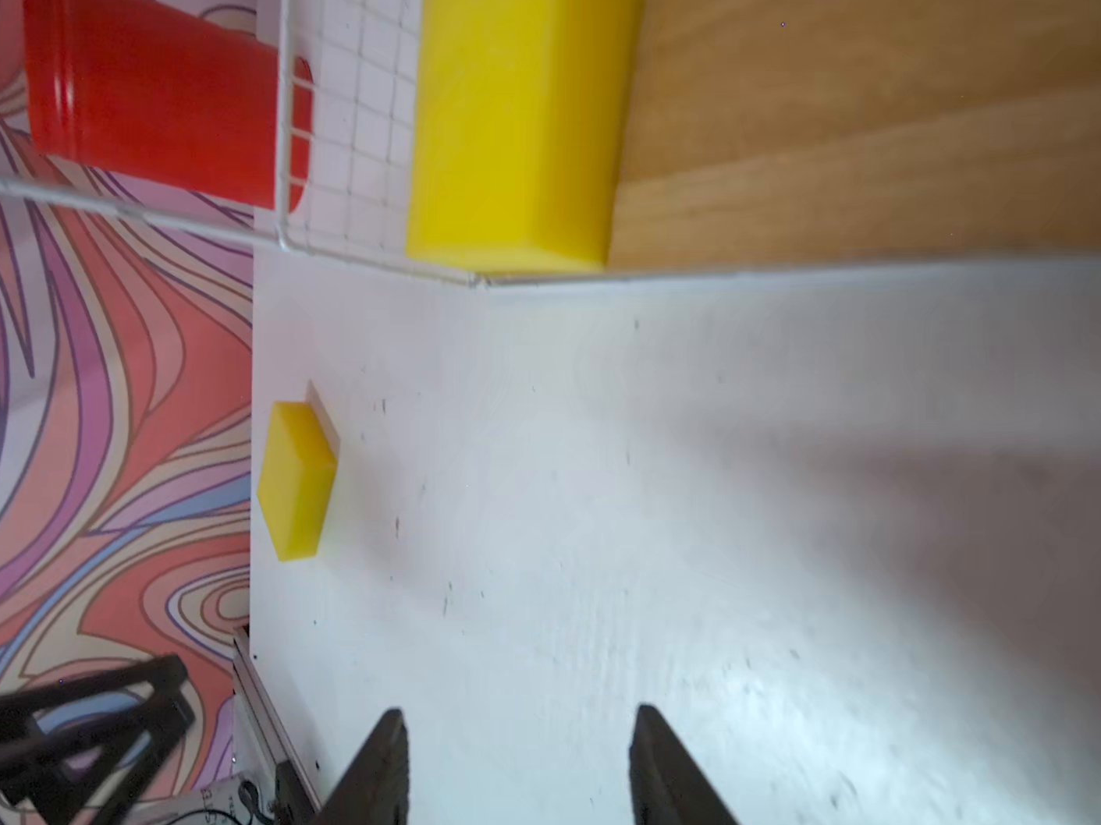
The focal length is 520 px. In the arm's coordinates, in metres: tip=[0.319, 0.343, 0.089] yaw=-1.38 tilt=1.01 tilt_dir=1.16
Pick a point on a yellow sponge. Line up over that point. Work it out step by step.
Yellow sponge: at (527, 37)
Where the gripper would land: (723, 644)
Gap right in the picture: about -0.023 m
Gap up in the picture: about 0.146 m
Picture right, in the arm's axes = (cos(yaw), sin(yaw)) = (cos(-1.38), sin(-1.38)) = (0.190, -0.982)
Picture up, in the arm's axes = (-sin(yaw), cos(yaw)) = (0.982, 0.190)
Move = gap right * picture right + gap up * picture up = -0.023 * (0.190, -0.982) + 0.146 * (0.982, 0.190) = (0.139, 0.050) m
Goal = tip + move = (0.319, 0.343) + (0.139, 0.050) = (0.458, 0.393) m
Length of the move = sqrt(0.139^2 + 0.050^2) = 0.148 m
Lined up to begin with (within 0.02 m)? 0.148 >= 0.02, so no
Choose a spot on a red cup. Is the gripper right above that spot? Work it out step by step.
Red cup: at (152, 90)
Where the gripper would land: (723, 644)
Gap right in the picture: about -0.302 m
Gap up in the picture: about 0.255 m
Picture right, in the arm's axes = (cos(yaw), sin(yaw)) = (cos(-1.38), sin(-1.38)) = (0.190, -0.982)
Picture up, in the arm's axes = (-sin(yaw), cos(yaw)) = (0.982, 0.190)
Move = gap right * picture right + gap up * picture up = -0.302 * (0.190, -0.982) + 0.255 * (0.982, 0.190) = (0.193, 0.345) m
Goal = tip + move = (0.319, 0.343) + (0.193, 0.345) = (0.512, 0.688) m
Length of the move = sqrt(0.193^2 + 0.345^2) = 0.395 m
Lined up (within 0.02 m)? 0.395 >= 0.02, so no
